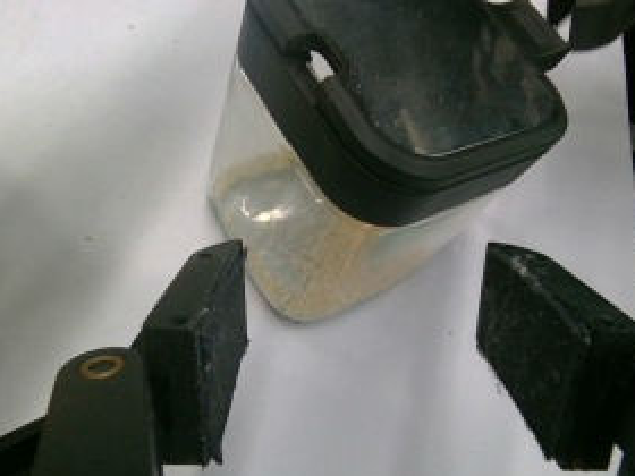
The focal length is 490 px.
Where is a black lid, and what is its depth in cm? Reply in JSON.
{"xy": [434, 119], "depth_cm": 11.3}
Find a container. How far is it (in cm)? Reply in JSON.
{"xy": [370, 143], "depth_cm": 10.4}
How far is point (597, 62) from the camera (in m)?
0.335
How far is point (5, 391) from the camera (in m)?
0.137
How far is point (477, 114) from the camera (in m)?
0.119
